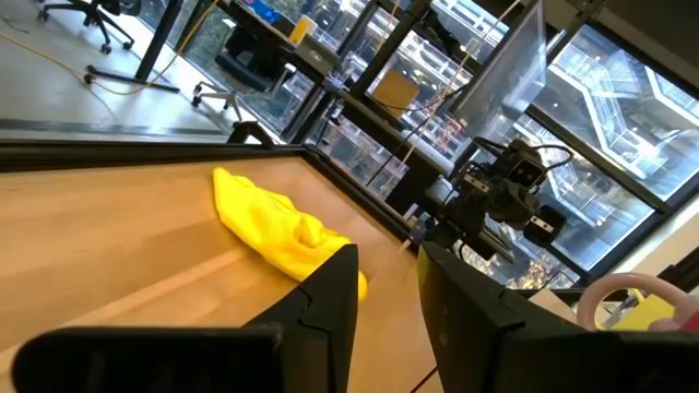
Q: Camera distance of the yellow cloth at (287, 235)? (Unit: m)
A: 0.392
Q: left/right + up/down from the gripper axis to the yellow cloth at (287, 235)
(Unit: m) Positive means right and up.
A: (-0.083, -0.115)
